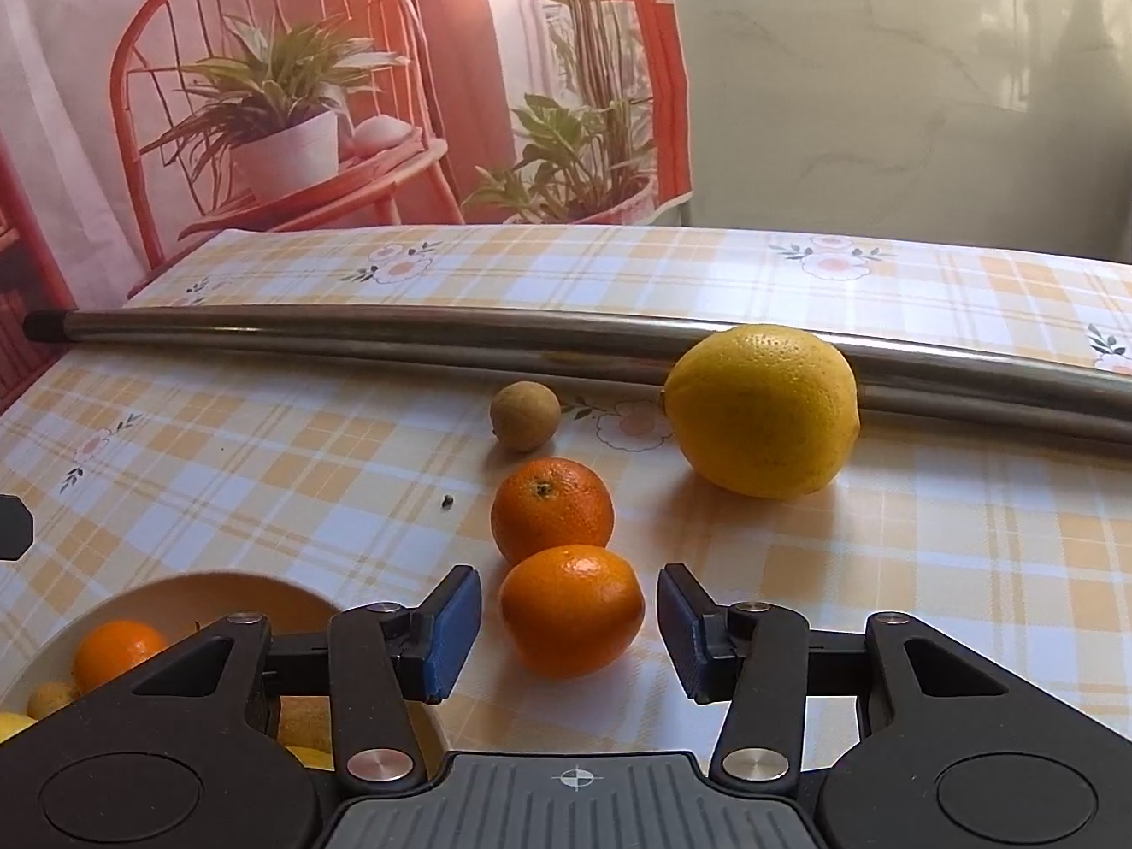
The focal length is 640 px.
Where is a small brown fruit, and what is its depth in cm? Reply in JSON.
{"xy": [524, 415], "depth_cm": 23.5}
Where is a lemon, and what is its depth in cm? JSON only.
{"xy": [763, 413], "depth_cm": 18.2}
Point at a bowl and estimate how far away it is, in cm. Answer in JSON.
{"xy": [197, 584], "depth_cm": 18.4}
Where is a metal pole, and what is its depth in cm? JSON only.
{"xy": [428, 336], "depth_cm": 28.7}
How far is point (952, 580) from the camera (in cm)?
16.9
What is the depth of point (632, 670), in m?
0.171
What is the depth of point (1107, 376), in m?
0.179
